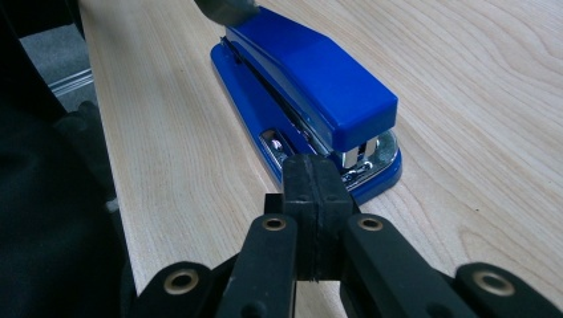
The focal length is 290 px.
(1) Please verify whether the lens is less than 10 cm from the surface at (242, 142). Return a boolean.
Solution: False
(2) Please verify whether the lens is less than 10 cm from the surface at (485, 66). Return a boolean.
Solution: False
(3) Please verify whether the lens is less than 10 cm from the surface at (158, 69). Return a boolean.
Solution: False
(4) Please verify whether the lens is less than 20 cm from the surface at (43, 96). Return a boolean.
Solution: False
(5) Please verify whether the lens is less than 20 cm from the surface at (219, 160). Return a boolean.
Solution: True
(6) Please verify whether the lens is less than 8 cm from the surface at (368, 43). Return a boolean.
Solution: False
